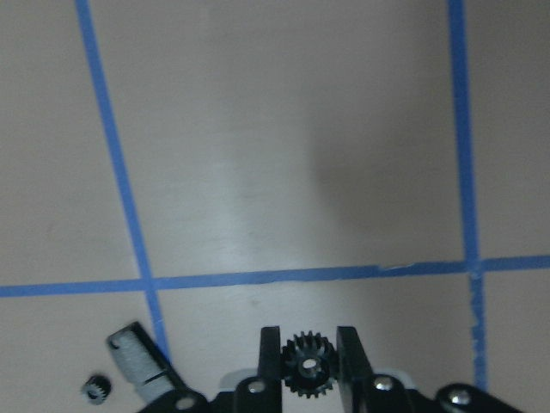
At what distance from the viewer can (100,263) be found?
0.31 metres

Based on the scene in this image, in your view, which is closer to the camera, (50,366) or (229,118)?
(229,118)

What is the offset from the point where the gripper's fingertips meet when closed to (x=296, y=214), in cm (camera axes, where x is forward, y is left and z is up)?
(12.4, -0.1, 5.3)

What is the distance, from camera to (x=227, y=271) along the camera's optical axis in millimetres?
301

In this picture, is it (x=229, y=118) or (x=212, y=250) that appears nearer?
(x=229, y=118)

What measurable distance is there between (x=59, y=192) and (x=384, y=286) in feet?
0.83

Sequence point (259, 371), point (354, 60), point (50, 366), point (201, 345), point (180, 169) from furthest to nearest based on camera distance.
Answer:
point (50, 366)
point (201, 345)
point (180, 169)
point (354, 60)
point (259, 371)

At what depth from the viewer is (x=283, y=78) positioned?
0.27 m

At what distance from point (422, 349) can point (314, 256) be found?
0.11 m

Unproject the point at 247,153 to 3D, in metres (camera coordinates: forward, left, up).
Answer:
(0.279, 0.021, 0.038)

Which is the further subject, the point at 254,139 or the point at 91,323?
the point at 91,323

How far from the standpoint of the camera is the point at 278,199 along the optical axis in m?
0.28

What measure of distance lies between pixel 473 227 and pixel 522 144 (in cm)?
6.1

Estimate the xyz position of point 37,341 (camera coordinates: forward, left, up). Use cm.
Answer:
(33.5, 20.3, -11.2)

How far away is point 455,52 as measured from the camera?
0.25 metres

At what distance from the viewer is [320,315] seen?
0.30 metres

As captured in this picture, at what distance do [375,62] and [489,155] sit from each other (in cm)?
9.6

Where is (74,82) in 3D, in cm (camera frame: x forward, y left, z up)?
(28.2, 14.4, 8.9)

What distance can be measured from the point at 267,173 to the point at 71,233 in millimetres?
162

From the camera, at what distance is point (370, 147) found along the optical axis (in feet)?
0.88

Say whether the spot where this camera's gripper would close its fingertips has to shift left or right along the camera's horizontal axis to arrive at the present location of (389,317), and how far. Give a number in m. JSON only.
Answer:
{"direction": "right", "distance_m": 0.070}

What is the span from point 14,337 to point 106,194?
16.0 cm

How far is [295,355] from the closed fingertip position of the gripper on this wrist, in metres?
0.02

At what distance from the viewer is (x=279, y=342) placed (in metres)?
0.14

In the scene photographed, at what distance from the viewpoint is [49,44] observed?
0.911 ft

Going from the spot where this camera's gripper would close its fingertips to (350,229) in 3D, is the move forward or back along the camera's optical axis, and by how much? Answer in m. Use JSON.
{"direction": "forward", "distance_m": 0.122}

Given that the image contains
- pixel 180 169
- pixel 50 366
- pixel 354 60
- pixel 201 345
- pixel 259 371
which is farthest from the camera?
pixel 50 366
